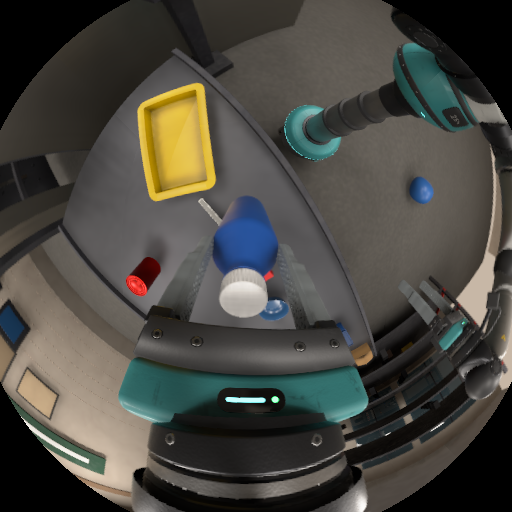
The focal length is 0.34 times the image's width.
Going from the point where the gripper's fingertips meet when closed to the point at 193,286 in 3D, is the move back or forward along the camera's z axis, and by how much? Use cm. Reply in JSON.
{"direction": "back", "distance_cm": 7.0}

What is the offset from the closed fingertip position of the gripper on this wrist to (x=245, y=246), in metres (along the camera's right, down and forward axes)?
(0.002, 0.001, -0.030)

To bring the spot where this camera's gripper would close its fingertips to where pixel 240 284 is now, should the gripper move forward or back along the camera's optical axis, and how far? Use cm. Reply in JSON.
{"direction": "back", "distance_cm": 6.6}

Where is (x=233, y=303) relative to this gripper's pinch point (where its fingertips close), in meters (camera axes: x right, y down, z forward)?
(-0.005, 0.040, -0.059)

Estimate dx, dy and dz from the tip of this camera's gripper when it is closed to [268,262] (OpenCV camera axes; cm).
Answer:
(2.1, 1.4, -1.8)

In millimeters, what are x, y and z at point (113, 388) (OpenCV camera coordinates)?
(-2237, 2080, 1430)

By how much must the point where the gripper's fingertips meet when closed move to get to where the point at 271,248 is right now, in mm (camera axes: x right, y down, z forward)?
(24, 2, -13)

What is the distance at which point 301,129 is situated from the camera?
0.752 m

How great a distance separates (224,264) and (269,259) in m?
0.040

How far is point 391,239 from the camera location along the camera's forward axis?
1549 mm

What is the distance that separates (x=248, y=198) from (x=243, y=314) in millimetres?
205

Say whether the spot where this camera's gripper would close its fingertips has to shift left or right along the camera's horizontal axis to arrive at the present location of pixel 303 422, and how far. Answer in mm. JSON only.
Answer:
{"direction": "right", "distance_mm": 21}

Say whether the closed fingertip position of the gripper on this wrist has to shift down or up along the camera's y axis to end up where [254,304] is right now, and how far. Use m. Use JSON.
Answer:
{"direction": "down", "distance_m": 0.040}

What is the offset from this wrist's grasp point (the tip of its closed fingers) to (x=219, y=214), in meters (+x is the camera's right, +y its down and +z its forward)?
(-0.106, -0.123, 0.359)

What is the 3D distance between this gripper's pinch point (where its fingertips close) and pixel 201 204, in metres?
0.388

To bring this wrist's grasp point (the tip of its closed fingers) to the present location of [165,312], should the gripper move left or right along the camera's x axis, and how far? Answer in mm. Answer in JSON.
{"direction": "left", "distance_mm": 31}

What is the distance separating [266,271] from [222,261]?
0.130 feet

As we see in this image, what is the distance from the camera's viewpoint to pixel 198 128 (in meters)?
0.387

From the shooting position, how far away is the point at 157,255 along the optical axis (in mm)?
583

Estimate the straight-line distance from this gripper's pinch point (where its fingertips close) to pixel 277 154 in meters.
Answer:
0.379
